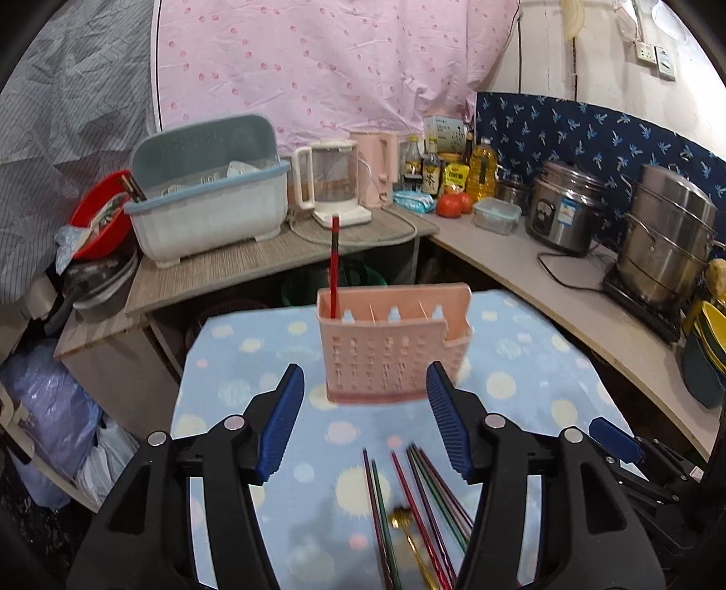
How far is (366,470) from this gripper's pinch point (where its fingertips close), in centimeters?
22.2

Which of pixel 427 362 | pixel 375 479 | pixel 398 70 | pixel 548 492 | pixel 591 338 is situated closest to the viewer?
pixel 548 492

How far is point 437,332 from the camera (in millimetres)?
296

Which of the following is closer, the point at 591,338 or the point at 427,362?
the point at 427,362

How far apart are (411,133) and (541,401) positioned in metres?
1.04

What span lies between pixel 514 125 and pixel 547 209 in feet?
1.75

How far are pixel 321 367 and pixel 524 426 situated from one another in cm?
31.3

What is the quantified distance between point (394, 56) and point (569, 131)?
70.5 centimetres

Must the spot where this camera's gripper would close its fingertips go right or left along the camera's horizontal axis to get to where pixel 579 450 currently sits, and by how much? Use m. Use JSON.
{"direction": "right", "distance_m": 0.063}

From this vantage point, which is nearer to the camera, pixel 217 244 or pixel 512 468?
pixel 512 468

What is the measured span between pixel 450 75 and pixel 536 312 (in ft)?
3.29

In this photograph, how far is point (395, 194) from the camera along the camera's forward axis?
93.2 cm

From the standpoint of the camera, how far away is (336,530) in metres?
0.21

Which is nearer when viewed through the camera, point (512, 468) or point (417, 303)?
point (512, 468)

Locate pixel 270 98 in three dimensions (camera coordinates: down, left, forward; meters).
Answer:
(-0.586, 0.277, 0.648)

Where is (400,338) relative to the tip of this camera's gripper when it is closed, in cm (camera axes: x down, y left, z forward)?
(1.2, -4.0, 16.6)

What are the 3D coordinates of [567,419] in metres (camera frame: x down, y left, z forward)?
(0.186, -0.305, 0.305)

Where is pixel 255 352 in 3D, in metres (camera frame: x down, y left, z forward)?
(0.094, 0.178, 0.430)

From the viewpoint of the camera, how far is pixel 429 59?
2.609 ft

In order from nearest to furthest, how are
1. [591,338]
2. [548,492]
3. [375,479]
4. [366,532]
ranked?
[548,492] < [366,532] < [375,479] < [591,338]

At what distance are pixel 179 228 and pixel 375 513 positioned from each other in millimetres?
618

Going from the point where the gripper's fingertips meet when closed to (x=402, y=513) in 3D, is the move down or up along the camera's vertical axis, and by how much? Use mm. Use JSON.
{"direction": "down", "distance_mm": 194}

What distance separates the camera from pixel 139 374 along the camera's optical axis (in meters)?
0.54

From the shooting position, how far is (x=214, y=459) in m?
0.06

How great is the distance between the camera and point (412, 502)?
9.48 inches

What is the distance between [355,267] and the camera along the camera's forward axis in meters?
0.84

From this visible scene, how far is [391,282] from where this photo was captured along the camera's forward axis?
37.37 inches
